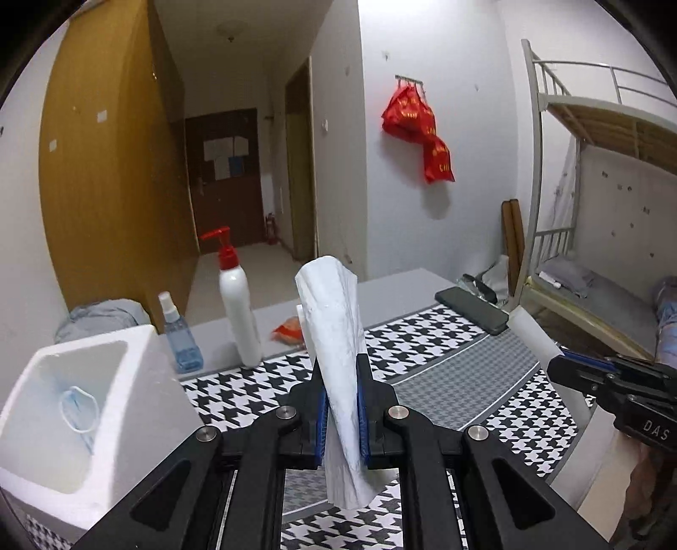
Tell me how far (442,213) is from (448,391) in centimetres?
154.3

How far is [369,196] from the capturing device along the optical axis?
52.48 inches

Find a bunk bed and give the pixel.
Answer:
(612, 298)

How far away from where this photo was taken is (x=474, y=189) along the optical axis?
1629 millimetres

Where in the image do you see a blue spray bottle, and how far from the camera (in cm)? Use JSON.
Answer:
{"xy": [177, 334], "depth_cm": 32.5}

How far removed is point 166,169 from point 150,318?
1.484m

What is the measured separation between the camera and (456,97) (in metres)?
1.253

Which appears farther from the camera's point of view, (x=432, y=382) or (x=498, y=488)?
(x=432, y=382)

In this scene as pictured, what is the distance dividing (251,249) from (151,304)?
2.408 metres

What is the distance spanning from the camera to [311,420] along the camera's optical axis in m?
0.079

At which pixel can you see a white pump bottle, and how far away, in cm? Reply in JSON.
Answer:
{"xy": [236, 313], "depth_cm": 32.1}

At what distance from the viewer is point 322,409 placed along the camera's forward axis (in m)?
0.085

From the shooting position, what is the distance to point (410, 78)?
1.094 metres

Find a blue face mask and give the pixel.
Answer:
(77, 413)

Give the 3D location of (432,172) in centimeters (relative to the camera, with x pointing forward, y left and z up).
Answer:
(134.0, -53.9, 71.1)

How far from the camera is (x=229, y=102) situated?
2.684 metres

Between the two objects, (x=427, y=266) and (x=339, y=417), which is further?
(x=427, y=266)

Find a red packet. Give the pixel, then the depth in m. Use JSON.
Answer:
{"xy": [288, 333], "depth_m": 0.411}

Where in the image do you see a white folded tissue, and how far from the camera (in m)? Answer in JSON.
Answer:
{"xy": [334, 329], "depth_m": 0.111}

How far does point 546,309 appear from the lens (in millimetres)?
1574

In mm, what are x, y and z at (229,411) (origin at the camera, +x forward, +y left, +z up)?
(288, 142, -150)

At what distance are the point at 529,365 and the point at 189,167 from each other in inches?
156.39

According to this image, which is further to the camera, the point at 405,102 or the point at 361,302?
the point at 405,102
